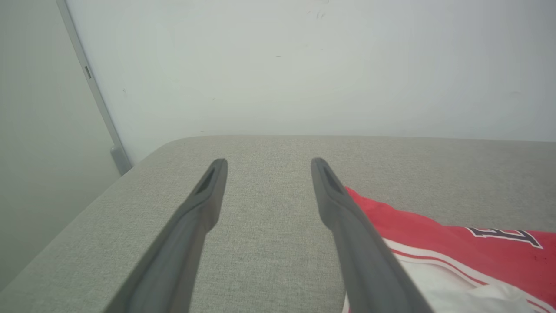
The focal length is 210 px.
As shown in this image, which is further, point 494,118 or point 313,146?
point 494,118

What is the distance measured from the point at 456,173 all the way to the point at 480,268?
0.616ft

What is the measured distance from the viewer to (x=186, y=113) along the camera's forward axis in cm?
69.8

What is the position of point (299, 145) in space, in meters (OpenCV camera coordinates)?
(0.044, -0.007, 0.445)

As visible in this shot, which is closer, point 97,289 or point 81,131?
point 97,289

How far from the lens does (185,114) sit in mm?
700

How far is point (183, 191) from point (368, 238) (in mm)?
323

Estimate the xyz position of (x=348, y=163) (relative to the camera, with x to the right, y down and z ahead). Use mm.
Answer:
(122, 25, 373)

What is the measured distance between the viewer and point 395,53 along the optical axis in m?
0.541

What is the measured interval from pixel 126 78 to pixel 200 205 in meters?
0.778

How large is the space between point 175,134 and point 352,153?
609 millimetres

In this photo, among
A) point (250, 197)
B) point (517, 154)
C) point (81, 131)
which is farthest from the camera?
point (81, 131)

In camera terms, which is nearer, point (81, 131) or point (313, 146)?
point (313, 146)

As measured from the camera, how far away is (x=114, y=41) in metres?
0.599

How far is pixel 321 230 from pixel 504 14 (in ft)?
2.217

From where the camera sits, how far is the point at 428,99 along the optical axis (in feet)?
1.928

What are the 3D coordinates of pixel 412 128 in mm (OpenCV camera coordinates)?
(399, -62, 633)

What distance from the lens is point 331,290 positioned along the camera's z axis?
0.654 feet

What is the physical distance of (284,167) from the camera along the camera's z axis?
0.370 m

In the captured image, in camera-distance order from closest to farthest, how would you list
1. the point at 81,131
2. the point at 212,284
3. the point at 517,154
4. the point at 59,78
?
1. the point at 212,284
2. the point at 517,154
3. the point at 59,78
4. the point at 81,131

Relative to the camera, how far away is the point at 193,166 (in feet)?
1.297

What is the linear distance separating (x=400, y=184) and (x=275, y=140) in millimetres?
259

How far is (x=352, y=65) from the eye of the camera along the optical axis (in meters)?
0.567
